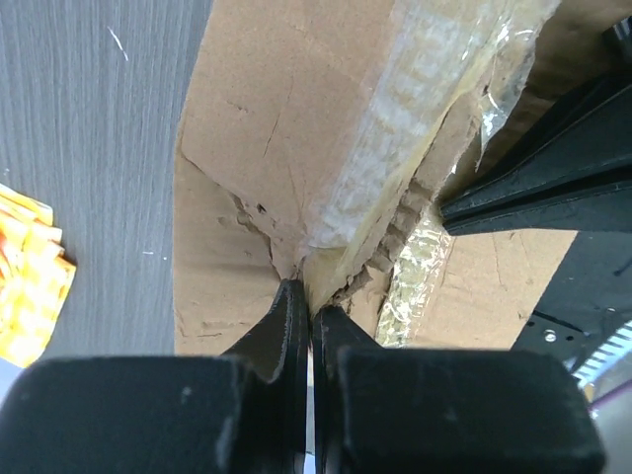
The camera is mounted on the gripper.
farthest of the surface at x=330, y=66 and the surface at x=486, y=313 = the surface at x=486, y=313
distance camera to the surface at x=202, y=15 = 0.266 meters
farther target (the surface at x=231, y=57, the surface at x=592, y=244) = the surface at x=592, y=244
